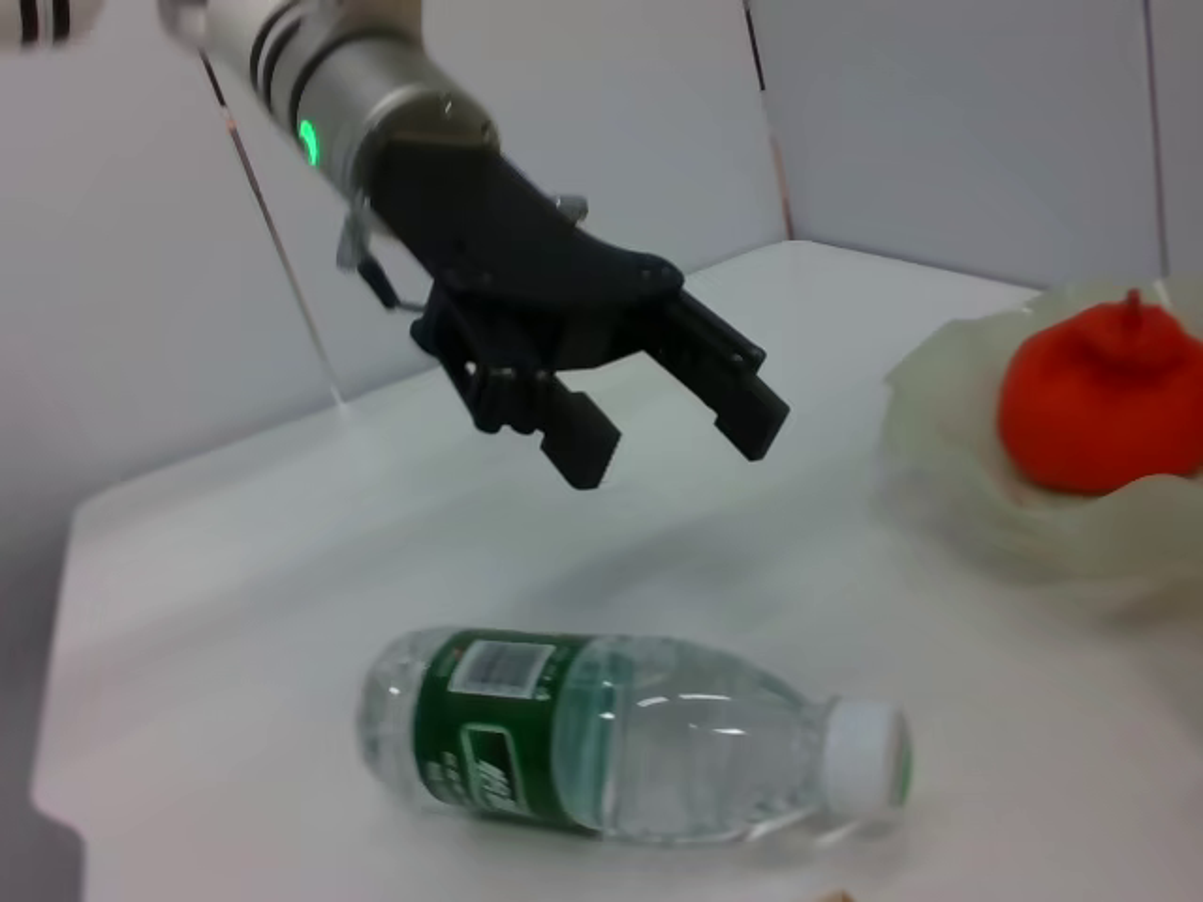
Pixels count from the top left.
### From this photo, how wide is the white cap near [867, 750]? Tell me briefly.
Best guess: 1.0 in.

